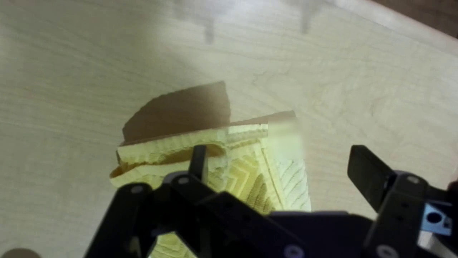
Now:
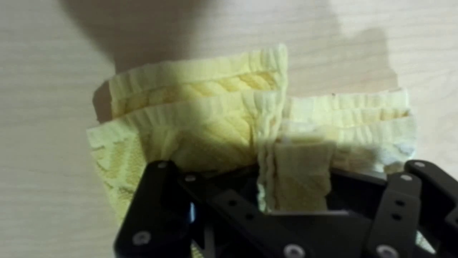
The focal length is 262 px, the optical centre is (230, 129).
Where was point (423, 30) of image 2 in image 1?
[314, 34]
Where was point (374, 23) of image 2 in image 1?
[292, 21]
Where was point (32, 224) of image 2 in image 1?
[59, 70]
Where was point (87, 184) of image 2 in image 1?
[107, 55]
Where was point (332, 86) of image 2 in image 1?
[264, 47]
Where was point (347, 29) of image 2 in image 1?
[278, 19]
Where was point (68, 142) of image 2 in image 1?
[107, 24]
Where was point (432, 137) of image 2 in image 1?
[310, 95]
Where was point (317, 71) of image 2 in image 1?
[259, 35]
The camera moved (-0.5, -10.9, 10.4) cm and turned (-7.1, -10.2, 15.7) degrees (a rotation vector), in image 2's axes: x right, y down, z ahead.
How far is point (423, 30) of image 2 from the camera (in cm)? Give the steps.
In image 1: (314, 34)
Lens distortion: small
Without the rotation = (314, 34) rotated by (7.1, 10.2, -15.7) degrees = (337, -42)
Disparity in x = 337 - 423 = -86 px
Pixels from centre = 337 - 230 = 107 px
Depth = (focal length * move right - pixels from centre * move ahead) / disparity = (262 * (-0.5) - 107 * 10.4) / (-86) = (-131 - 1112.8) / (-86) = -1243.8 / (-86) = 14.5 cm
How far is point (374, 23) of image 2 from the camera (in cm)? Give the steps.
In image 1: (292, 21)
Lens distortion: small
Without the rotation = (292, 21) rotated by (7.1, 10.2, -15.7) degrees = (308, -47)
Disparity in y = -47 - 23 = -70 px
Pixels from centre = -47 - 129 = -176 px
Depth = (focal length * move down - pixels from centre * move ahead) / disparity = (262 * (-10.9) - (-176) * 10.4) / (-70) = (-2855.8 - (-1830.4)) / (-70) = -1025.4 / (-70) = 14.6 cm
